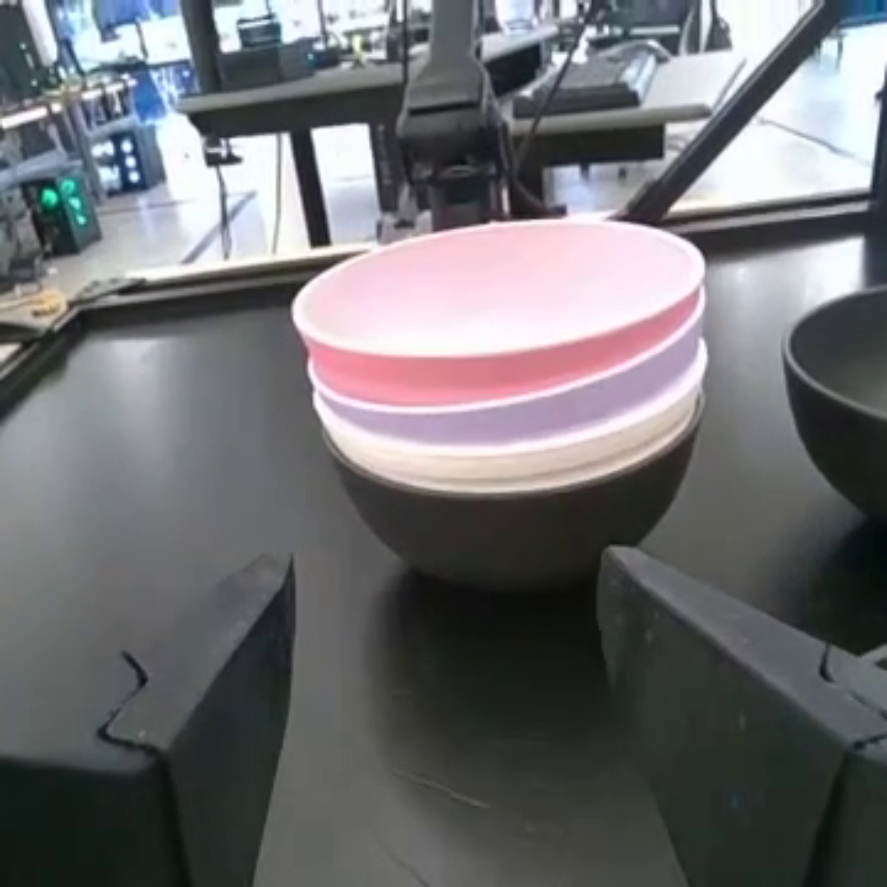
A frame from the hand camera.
**remaining end effector advance to the lavender bowl @ (533, 400)? Tell me briefly.**
13.1 cm in the pointing direction.

**Work out how far left or right the black bowl @ (508, 523) is from the claw. Tell me briefly.**
Around 3.1 cm to the right.

**How far off are the gripper fingertips from the white bowl @ (508, 457)? Tell me briefly.**
Around 13.8 cm to the white bowl @ (508, 457).

**Test item: indicate whether the lavender bowl @ (533, 400) is located left or right of the gripper. Tell me briefly.**
Going by the photo, right.

**How far apart sideways are the gripper tips and the pink bowl @ (501, 301), and in what direction? Tell me briefly.**
4.3 cm to the right.

**Distance the end effector must still advance to draw even with the pink bowl @ (501, 301)? Tell me briefly.**
Roughly 25.4 cm ahead of the tips.

